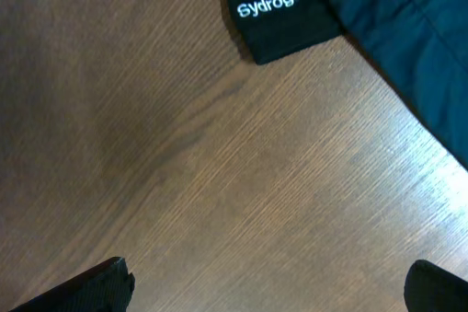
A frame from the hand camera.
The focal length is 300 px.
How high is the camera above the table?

22.9 cm

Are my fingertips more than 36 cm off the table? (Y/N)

N

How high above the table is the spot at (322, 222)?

0.0 cm

